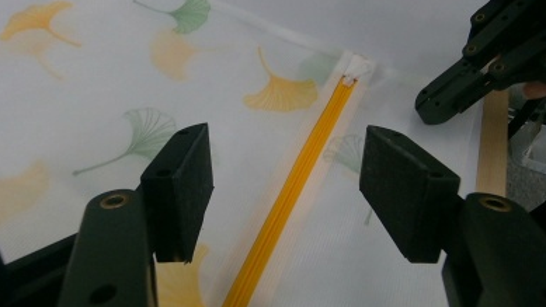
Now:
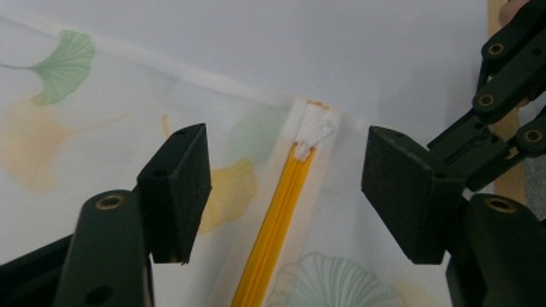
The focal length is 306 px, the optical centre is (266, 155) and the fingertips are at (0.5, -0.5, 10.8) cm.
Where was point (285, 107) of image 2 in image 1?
[337, 57]
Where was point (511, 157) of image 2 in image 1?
[487, 84]
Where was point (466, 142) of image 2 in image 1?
[456, 74]
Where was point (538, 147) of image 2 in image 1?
[501, 76]
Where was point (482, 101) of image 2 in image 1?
[468, 49]
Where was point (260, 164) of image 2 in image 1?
[320, 84]
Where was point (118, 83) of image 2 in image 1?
[226, 28]
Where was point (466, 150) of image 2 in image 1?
[455, 79]
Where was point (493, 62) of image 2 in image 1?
[477, 27]
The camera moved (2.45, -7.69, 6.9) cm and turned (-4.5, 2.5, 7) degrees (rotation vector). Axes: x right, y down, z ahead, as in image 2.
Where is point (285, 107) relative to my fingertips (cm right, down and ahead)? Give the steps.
Same point in image 1: (337, 57)
Lens distortion: small
Corrected for the turn = (337, 57) rotated by (4.5, -2.5, -7) degrees = (311, 23)
Shift in y = 23 - 107 = -84 px
Pixels from centre = 23 - 155 = -132 px
Depth = (focal length * move down - pixels from centre * move ahead) / shift = (306 * (-7.69) - (-132) * 6.9) / (-84) = (-2353.14 - (-910.8)) / (-84) = -1442.34 / (-84) = 17.2 cm
Right of the camera = (x - centre x) * depth / focal length = (285 - 266) * 17.2 / 306 = 1.1 cm
Down from the camera = (y - centre y) * depth / focal length = (107 - 155) * 17.2 / 306 = -2.7 cm
Offset = (right, down, depth) - fingertips = (1.1, -2.7, 17.2) - (0.5, -0.5, 10.8) = (0.6, -2.2, 6.4) cm
If I closed now, would that point be between the fingertips? no
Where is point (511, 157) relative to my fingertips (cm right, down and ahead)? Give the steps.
Same point in image 1: (487, 84)
Lens distortion: small
Corrected for the turn = (487, 84) rotated by (4.5, -2.5, -7) degrees = (461, 35)
Shift in y = 35 - 157 = -122 px
Pixels from centre = 35 - 155 = -120 px
Depth = (focal length * move down - pixels from centre * move ahead) / shift = (306 * (-7.69) - (-120) * 6.9) / (-122) = (-2353.14 - (-828)) / (-122) = -1525.14 / (-122) = 12.5 cm
Right of the camera = (x - centre x) * depth / focal length = (511 - 266) * 12.5 / 306 = 10.0 cm
Down from the camera = (y - centre y) * depth / focal length = (157 - 155) * 12.5 / 306 = 0.1 cm
Offset = (right, down, depth) - fingertips = (10.0, 0.1, 12.5) - (0.5, -0.5, 10.8) = (9.5, 0.6, 1.7) cm
If I closed now, would that point be between the fingertips? no
